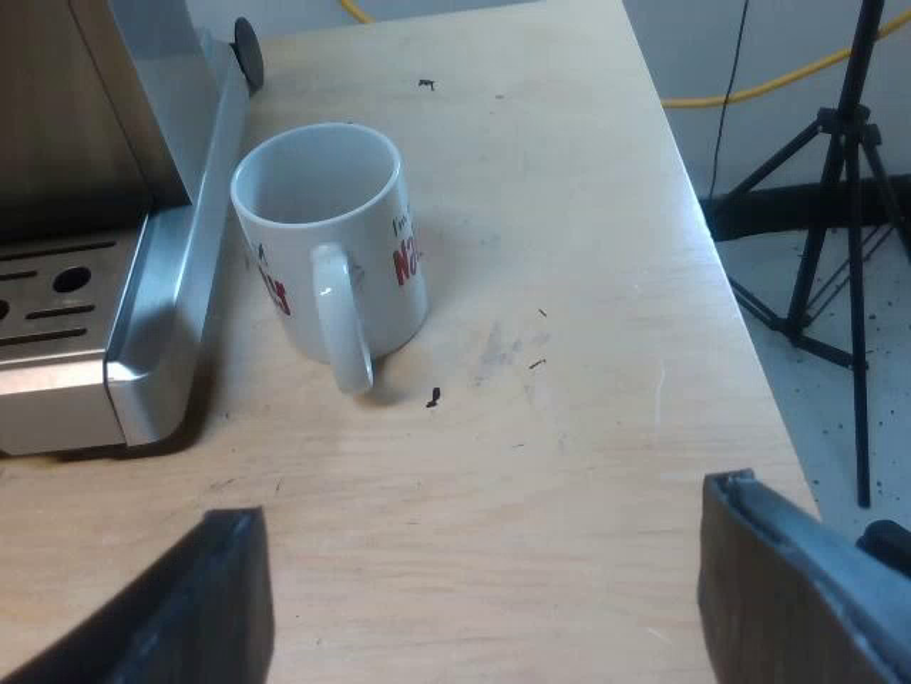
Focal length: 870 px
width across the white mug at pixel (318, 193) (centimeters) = 7.7
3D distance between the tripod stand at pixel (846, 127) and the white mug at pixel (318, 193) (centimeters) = 86.7
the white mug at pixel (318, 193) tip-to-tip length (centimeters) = 12.2
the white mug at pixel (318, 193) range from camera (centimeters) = 45.5
